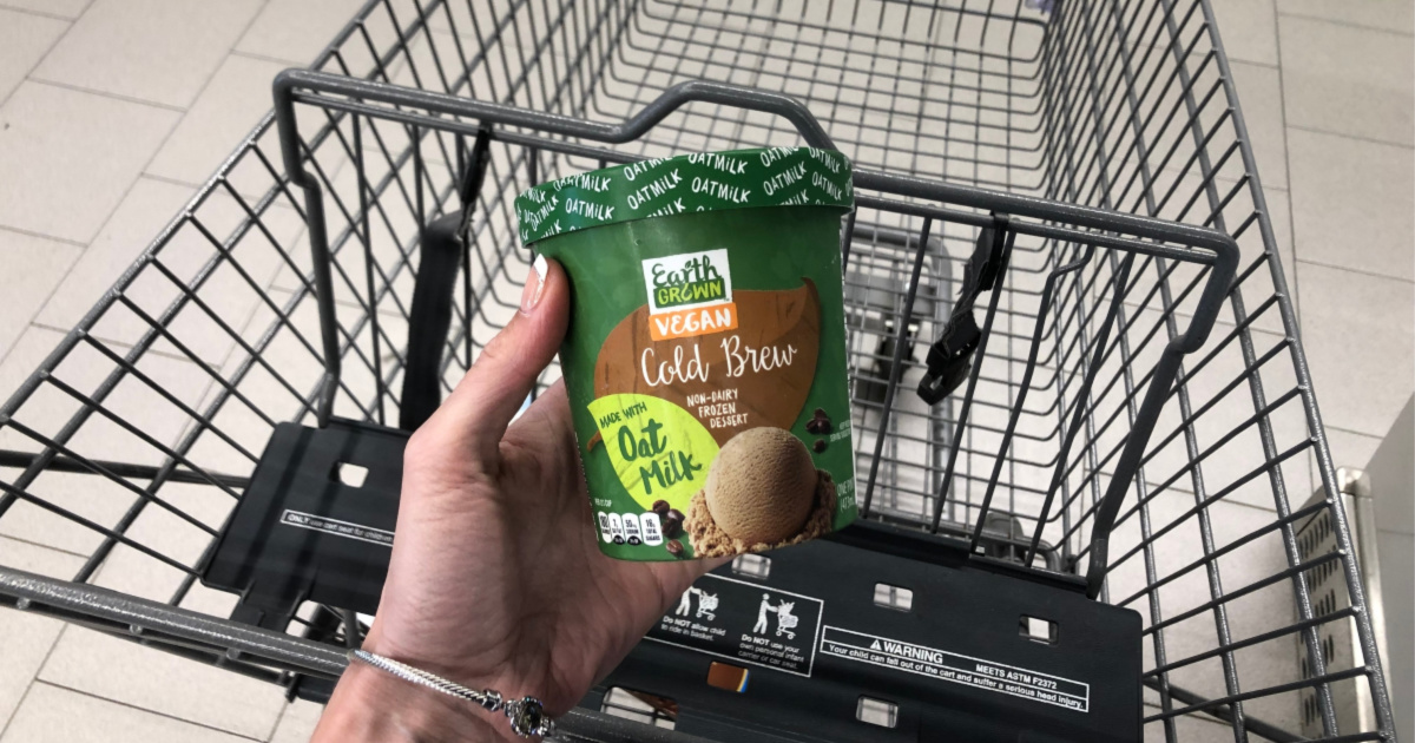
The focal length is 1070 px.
Now find how far the surface at x=776, y=356 is from the green lid at x=686, y=186. Use centimetres. No need to be exact. Just the number. Answer: 5
When you look at this picture and think about how far things are from the camera, which would you say is nearer, the green lid or the silver bracelet at x=487, y=698? Answer: green lid
Please tell me the depth of the ice cream pint as seen from the camera. Use centimetres. No need to be exact. Just the number. Answer: 30
closer to camera: the surface at x=561, y=636 or the surface at x=776, y=356? Answer: surface at x=776, y=356
How far does the silver bracelet at x=487, y=698 sit from the ice cream pint at x=705, y=346, in centimetres? No need to be exact. Just the number. Answer: 14
How far does the camera sit from the surface at x=830, y=407, in centimetres? No need to be exact. Just the number. Answer: 31
Depth to the surface at x=479, y=480, please. Use centimetres. No need to be exact. Just the number. Answer: 35
